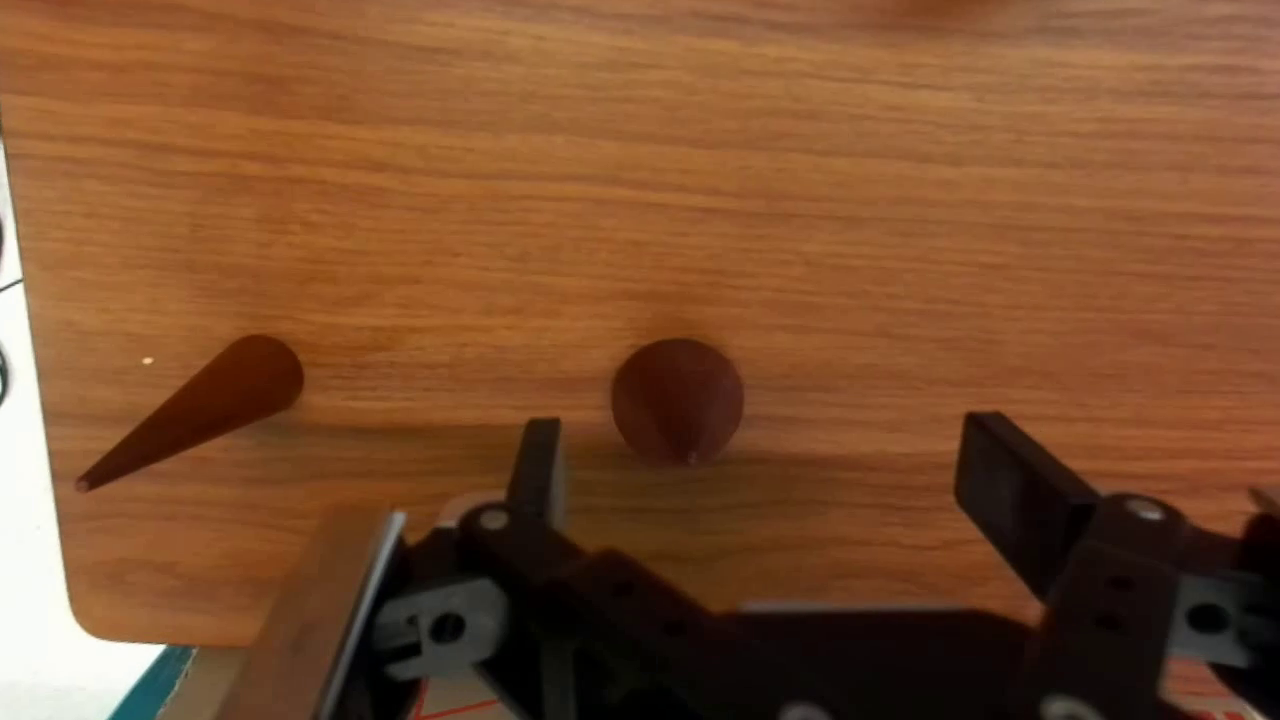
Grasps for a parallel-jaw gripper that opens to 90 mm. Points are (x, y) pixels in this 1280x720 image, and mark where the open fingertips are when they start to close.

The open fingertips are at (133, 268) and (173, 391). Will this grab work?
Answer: No

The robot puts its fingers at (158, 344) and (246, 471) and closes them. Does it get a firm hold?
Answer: Yes

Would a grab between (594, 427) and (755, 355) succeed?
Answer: Yes

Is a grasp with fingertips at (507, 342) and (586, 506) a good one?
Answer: No

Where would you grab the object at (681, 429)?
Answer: [[667, 315], [688, 473]]

